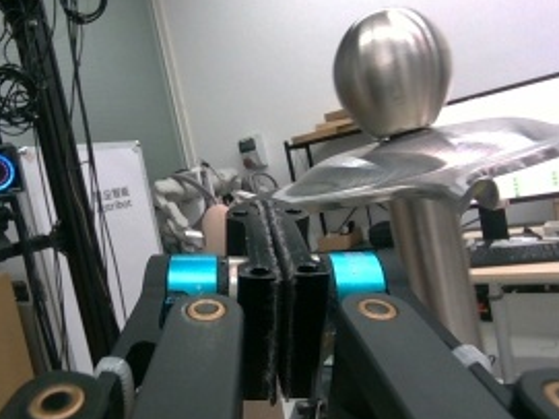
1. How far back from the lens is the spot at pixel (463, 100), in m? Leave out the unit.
1.514
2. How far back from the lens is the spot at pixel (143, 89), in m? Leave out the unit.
3.397
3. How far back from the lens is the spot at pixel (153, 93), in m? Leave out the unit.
3.469
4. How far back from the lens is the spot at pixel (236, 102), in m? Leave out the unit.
3.402
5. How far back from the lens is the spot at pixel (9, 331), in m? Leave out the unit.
1.726
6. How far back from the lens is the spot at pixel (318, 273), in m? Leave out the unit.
0.084
